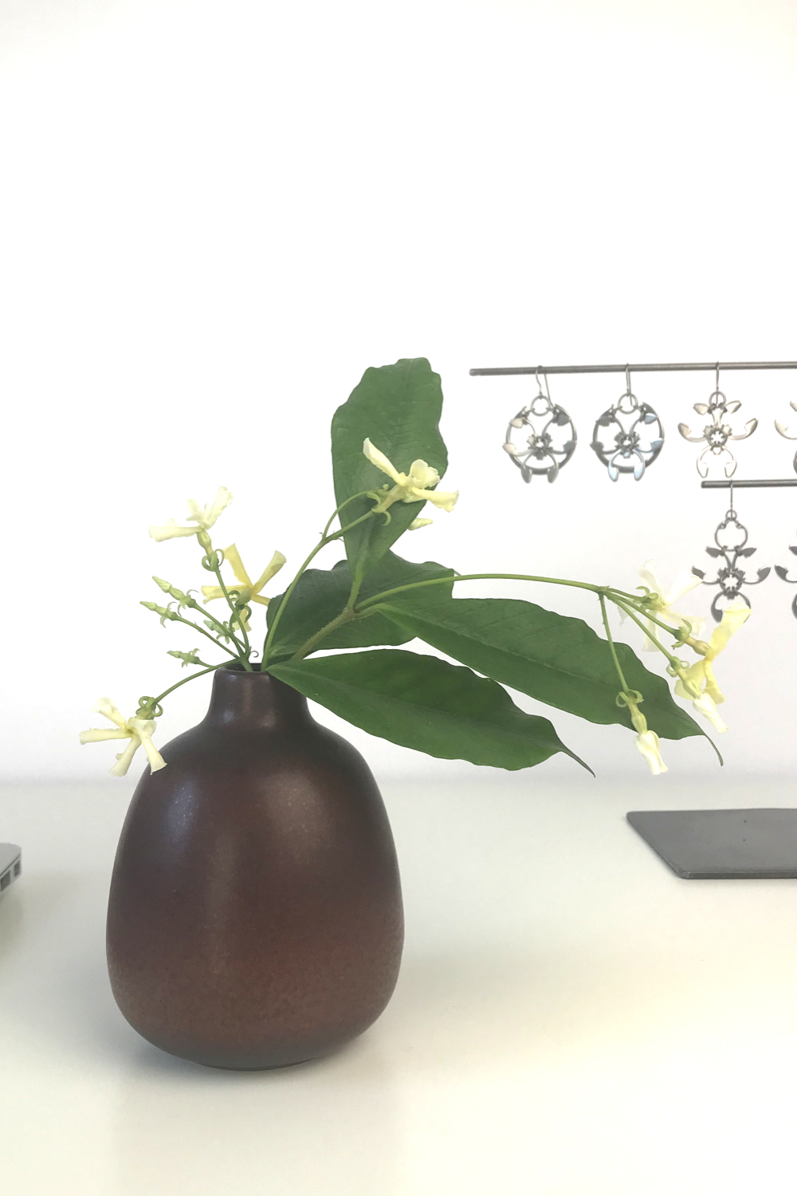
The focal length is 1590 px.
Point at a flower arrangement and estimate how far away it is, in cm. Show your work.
Position in the image: (429, 616)
Edges: (152, 535), (720, 693)
Apparent size = √((720 - 152)² + (693 - 535)²) = 590 px
Actual size ≈ 15.4 cm
Depth = focal length · actual size / apparent size = 1590 · 15.4 / 590 = 41.5 cm
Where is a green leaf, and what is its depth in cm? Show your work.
Position in the image: (425, 706)
Edges: (272, 665), (586, 765)
Apparent size = √((586 - 272)² + (765 - 665)²) = 330 px
Actual size ≈ 8.5 cm
Depth = focal length · actual size / apparent size = 1590 · 8.5 / 330 = 41.0 cm
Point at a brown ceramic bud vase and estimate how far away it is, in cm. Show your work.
Position in the image: (255, 887)
Edges: (244, 1067), (269, 676)
Apparent size = √((269 - 244)² + (1067 - 676)²) = 392 px
Actual size ≈ 10.1 cm
Depth = focal length · actual size / apparent size = 1590 · 10.1 / 392 = 41.0 cm
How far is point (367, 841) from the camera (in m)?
0.421
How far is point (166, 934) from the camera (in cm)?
40.6
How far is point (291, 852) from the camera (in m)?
0.406
